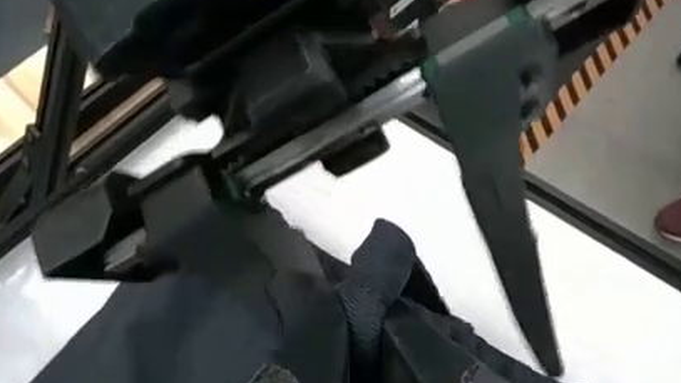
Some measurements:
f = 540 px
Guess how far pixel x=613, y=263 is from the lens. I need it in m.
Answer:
0.329 m.
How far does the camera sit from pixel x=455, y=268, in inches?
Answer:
13.4 in.
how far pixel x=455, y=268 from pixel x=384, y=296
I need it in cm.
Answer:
25.3 cm.
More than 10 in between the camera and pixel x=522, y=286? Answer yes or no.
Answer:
No.
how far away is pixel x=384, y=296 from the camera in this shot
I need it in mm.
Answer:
98 mm.
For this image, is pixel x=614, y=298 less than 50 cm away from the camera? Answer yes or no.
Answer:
Yes.
